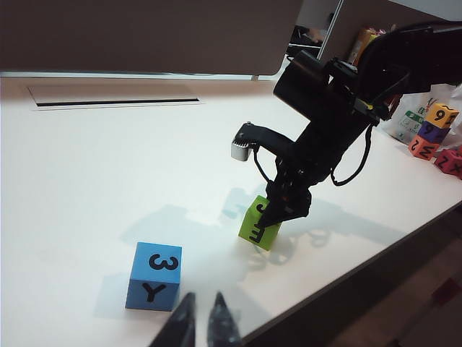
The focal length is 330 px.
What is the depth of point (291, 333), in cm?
114.0
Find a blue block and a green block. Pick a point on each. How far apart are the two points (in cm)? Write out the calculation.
Blue block: at (156, 270), depth ≈ 35.4 cm
Green block: at (263, 236), depth ≈ 48.6 cm
Difference in the image plane ≈ 12.7 cm
Depth difference = 48.6 - 35.4 = 13.2 cm
Straight-line distance = √(difference in the image plane² + depth difference²) = √(12.7² + 13.2²) = 18.3 cm
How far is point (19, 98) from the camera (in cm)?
65.5
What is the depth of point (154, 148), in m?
0.640
